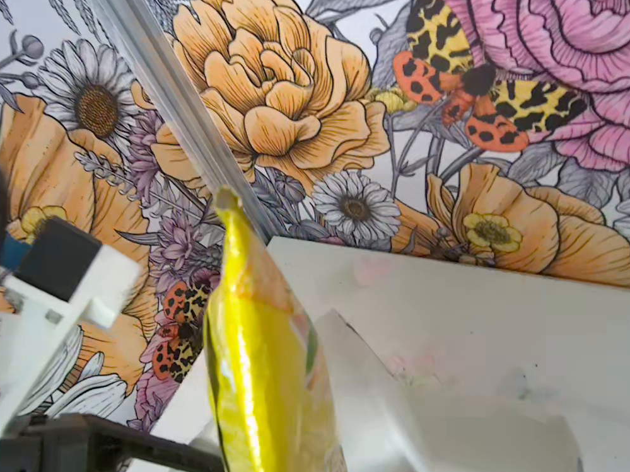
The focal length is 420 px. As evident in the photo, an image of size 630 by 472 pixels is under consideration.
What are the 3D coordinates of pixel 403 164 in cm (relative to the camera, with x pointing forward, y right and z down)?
(48.8, 9.4, -7.1)

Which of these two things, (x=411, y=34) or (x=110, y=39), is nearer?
(x=411, y=34)

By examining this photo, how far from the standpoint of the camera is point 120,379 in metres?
0.532

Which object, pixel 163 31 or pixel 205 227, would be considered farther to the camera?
pixel 205 227

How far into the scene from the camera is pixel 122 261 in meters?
0.185

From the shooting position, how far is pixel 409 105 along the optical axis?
1.414ft

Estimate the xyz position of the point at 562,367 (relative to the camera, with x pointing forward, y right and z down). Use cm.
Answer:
(41.8, 23.0, 11.8)

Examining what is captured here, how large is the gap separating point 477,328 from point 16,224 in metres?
0.501

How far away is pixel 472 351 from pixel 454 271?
10.2cm

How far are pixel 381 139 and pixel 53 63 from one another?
14.07 inches

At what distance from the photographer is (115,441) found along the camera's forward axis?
0.162 meters

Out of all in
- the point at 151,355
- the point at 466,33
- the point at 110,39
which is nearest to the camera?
the point at 466,33

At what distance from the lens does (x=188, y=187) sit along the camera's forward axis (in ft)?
1.966

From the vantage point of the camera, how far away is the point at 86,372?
1.612 feet

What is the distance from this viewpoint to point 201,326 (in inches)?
25.35

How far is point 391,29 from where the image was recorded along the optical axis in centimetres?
38.7

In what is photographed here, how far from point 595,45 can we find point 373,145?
208 mm

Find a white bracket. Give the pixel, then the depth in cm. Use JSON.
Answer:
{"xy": [45, 330], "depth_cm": 16.4}
